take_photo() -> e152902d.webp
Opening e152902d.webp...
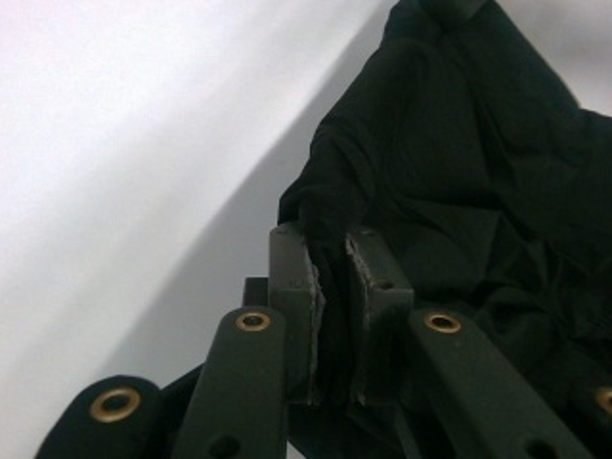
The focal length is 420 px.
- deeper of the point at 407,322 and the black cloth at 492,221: The black cloth at 492,221
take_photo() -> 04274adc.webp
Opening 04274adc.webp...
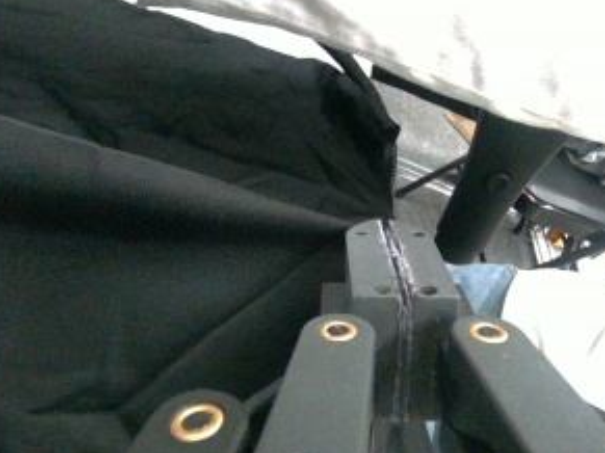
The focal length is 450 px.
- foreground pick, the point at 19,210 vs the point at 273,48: The point at 19,210
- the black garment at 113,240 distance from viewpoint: 0.17 m
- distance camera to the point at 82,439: 0.13 m
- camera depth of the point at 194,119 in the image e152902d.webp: 0.20 m
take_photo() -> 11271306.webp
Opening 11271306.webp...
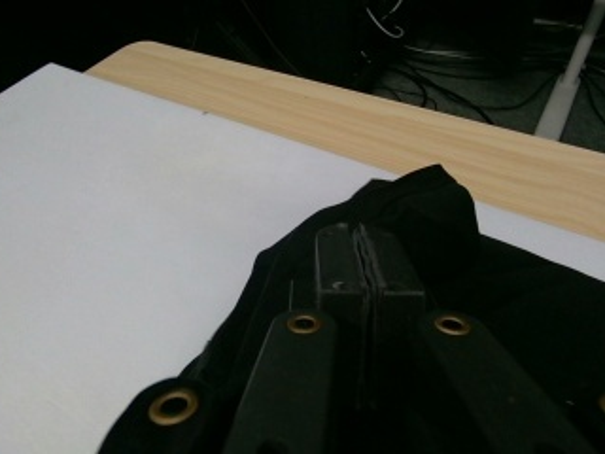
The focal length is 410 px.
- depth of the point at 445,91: 1.40 m
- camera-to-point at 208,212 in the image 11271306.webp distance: 0.25 m
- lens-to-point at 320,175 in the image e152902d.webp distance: 0.13 m
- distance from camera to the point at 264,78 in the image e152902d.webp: 0.22 m
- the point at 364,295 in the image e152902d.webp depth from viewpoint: 0.08 m
